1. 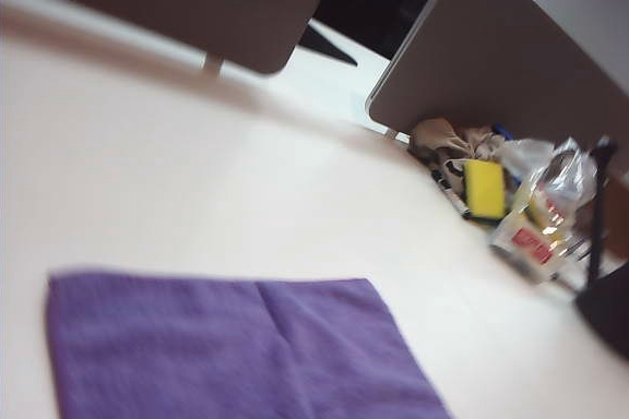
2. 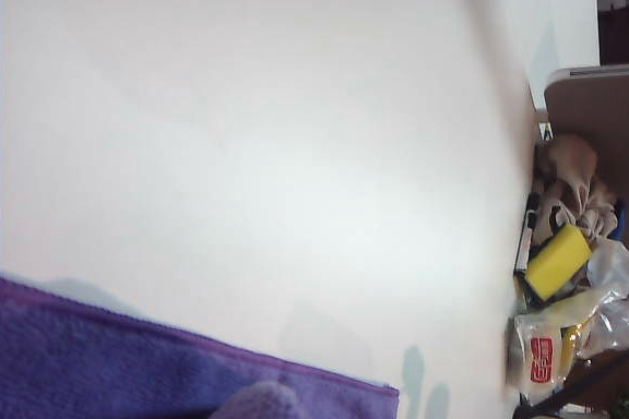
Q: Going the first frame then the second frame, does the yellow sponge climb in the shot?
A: no
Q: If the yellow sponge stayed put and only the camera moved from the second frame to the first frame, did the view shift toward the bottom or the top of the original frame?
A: the bottom
